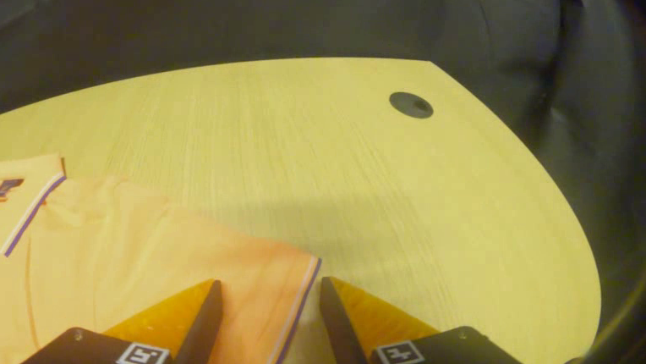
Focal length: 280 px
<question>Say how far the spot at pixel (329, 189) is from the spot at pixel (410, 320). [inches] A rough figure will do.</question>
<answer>4</answer>
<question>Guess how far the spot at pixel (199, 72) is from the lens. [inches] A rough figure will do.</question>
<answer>11</answer>
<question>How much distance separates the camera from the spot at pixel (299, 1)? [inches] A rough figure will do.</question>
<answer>11</answer>
